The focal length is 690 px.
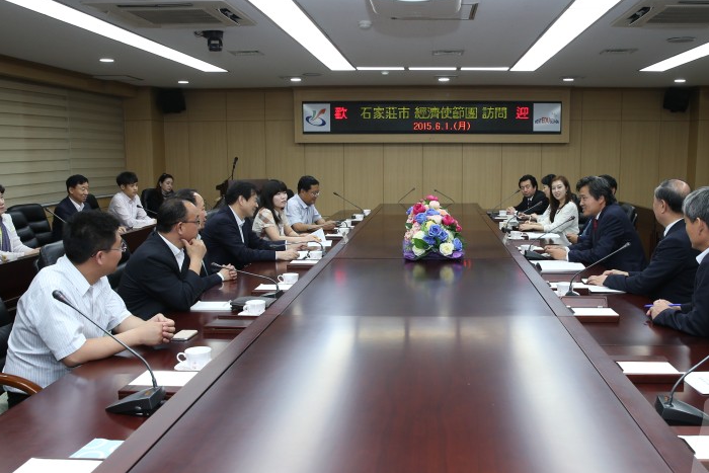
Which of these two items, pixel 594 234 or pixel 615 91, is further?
pixel 615 91

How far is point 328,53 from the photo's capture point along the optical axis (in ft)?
21.8

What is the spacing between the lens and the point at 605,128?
31.2 feet

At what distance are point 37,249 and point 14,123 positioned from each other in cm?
250

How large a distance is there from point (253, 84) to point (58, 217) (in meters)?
3.36

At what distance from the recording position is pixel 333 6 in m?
4.67

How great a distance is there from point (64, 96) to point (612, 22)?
244 inches

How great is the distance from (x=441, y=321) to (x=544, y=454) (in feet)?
3.36

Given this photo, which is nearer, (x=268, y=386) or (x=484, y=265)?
(x=268, y=386)

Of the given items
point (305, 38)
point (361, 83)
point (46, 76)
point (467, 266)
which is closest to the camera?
point (467, 266)

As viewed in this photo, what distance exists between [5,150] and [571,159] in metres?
6.94

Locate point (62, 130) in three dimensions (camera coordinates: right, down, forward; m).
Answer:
(-3.34, -1.22, 8.29)

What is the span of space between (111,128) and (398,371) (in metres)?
8.64

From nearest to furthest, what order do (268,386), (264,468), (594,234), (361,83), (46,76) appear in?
(264,468) < (268,386) < (594,234) < (46,76) < (361,83)

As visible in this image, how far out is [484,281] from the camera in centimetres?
297

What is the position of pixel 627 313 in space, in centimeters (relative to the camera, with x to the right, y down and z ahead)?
(114, 32, 280)

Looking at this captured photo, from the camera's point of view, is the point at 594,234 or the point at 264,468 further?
the point at 594,234

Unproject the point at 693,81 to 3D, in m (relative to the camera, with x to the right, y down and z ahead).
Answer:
(4.20, -1.92, 8.38)

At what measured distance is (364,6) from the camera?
15.3 feet

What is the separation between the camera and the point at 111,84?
896cm

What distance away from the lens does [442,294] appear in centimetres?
269

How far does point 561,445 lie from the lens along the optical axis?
1.26 metres

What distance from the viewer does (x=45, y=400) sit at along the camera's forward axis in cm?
189
